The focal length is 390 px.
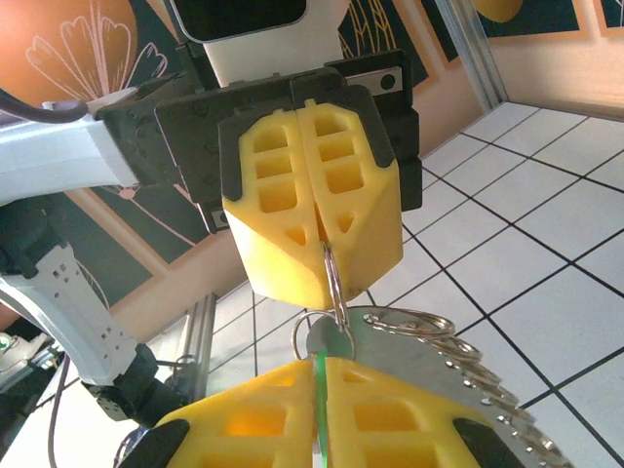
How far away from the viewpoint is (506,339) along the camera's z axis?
37.3 cm

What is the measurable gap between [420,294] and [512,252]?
0.387 feet

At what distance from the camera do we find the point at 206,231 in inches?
31.63

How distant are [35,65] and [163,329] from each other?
22.02 inches

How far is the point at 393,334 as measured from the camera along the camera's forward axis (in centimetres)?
11.6

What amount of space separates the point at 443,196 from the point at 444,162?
0.358 feet

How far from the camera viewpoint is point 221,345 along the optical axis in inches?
26.67

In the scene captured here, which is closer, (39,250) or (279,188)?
(279,188)

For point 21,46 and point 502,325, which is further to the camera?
point 21,46

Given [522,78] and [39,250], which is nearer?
[39,250]

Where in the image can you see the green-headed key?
(321,392)

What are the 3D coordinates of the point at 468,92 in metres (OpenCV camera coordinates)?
(0.314, -0.292, 0.766)

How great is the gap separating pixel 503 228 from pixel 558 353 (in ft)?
0.622

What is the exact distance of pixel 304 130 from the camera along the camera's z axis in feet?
0.400

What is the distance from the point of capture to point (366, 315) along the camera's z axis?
0.119 m

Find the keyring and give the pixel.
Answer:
[331,281]

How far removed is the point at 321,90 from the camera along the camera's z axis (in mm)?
134

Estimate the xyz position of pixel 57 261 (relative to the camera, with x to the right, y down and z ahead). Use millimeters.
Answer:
(-274, 26, 410)

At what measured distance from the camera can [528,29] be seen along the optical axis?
587mm
